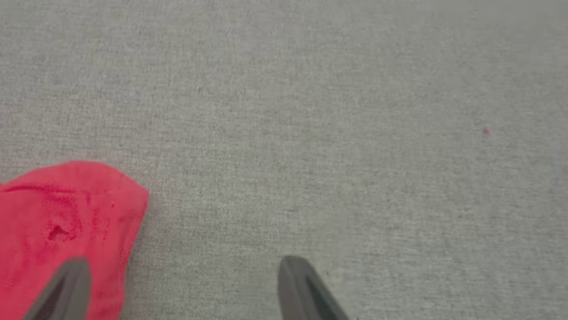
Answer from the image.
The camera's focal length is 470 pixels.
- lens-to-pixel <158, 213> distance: 0.176 metres.
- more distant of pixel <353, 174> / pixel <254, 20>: Pixel <254, 20>.
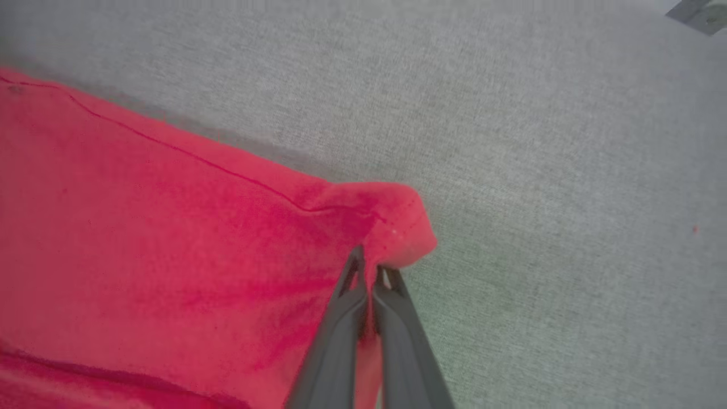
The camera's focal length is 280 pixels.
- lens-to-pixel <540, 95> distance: 0.162 metres.
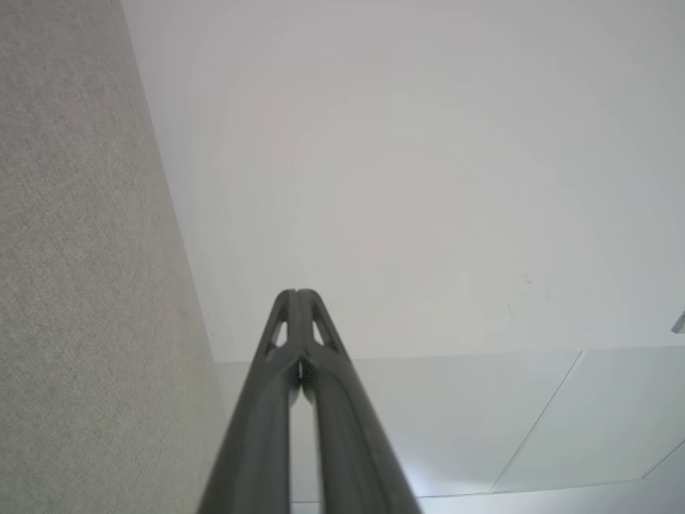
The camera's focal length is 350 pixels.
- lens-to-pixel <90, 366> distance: 0.207 metres.
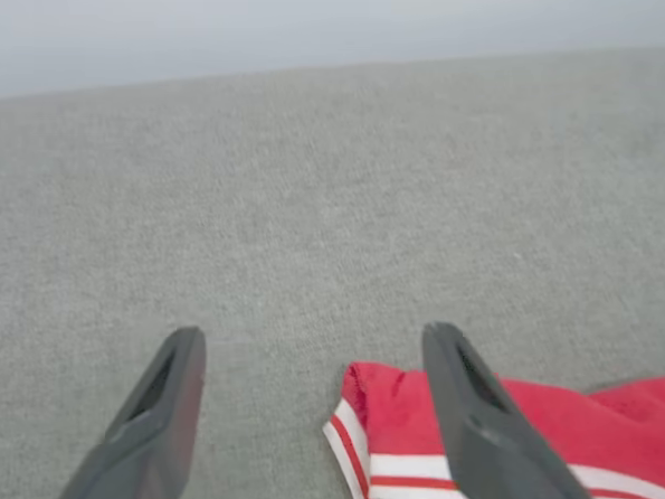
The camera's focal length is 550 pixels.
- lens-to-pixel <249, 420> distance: 0.222 metres.
